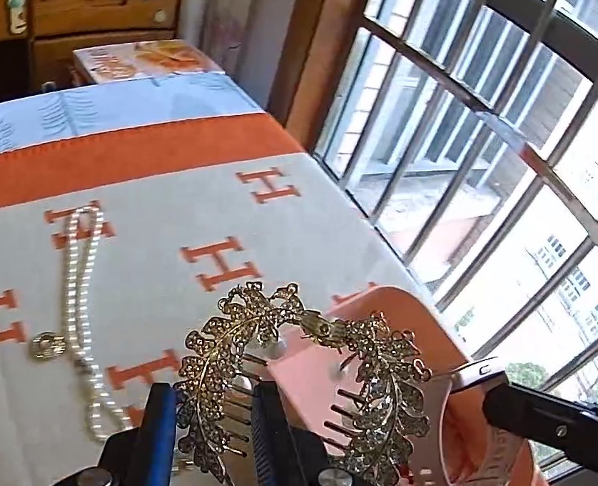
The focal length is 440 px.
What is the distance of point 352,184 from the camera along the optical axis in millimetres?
989

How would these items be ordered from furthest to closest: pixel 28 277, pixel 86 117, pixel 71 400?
pixel 86 117 > pixel 28 277 > pixel 71 400

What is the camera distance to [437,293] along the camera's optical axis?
812 millimetres

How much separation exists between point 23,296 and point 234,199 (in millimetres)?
194

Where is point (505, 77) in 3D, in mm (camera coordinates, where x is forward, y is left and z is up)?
(597, -331, 257)

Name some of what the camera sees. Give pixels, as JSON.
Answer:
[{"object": "long pearl necklace", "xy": [84, 302]}, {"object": "gold rhinestone hair comb", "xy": [305, 374]}]

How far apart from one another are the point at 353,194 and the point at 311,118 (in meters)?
0.194

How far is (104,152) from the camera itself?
1.220 feet

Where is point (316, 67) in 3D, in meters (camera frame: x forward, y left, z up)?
(0.868, -0.049, 0.364)

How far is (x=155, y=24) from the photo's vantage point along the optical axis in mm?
885

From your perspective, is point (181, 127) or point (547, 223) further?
point (547, 223)

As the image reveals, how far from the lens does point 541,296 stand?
23.67 inches

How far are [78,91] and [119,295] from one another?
0.295 meters

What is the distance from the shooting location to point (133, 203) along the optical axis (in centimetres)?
33.9

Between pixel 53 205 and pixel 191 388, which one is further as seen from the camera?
pixel 53 205

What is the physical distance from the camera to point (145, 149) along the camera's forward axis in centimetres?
39.1

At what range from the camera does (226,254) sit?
0.332m

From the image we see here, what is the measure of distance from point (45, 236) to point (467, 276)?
65.2 cm
